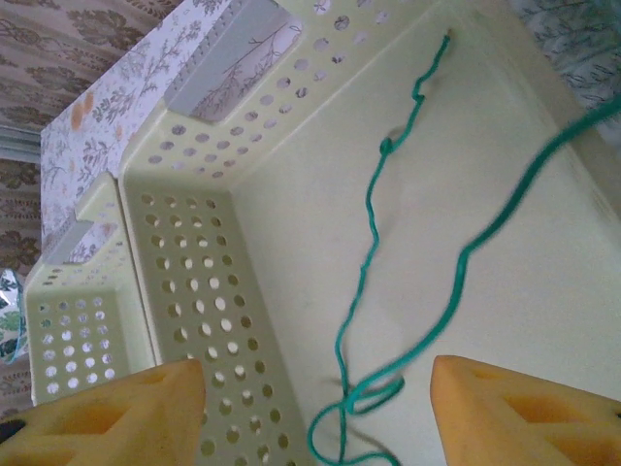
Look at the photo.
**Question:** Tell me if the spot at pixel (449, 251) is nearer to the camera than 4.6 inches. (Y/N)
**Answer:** N

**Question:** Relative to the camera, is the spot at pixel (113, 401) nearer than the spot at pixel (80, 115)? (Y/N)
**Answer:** Y

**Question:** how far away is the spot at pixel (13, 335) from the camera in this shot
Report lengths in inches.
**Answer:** Approximately 20.5 inches

